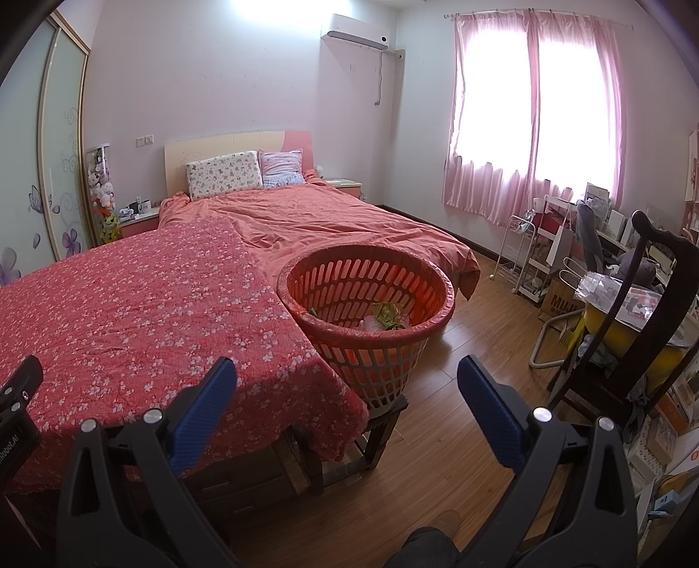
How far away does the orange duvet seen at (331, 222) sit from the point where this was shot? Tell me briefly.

I'd estimate 150 centimeters.

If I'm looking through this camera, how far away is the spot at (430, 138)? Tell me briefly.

262 centimeters, roughly.

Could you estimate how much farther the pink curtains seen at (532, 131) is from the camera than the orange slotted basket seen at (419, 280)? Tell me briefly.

Around 107 centimeters deeper.

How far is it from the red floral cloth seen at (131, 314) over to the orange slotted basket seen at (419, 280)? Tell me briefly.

About 49 centimeters.

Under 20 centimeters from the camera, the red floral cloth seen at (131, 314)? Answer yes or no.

No.

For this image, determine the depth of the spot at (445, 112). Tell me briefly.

I'd estimate 233 centimeters.

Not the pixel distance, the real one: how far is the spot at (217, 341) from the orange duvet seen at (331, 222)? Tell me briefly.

Approximately 131 centimeters.

